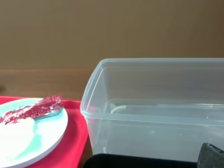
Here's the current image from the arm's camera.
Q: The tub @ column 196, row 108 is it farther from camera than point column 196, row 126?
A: Yes.
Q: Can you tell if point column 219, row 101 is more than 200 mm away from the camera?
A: Yes.
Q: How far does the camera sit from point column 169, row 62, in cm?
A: 39.6
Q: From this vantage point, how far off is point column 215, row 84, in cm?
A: 40.5
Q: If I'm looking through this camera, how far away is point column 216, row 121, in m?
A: 0.247
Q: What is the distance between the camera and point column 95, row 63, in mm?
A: 638
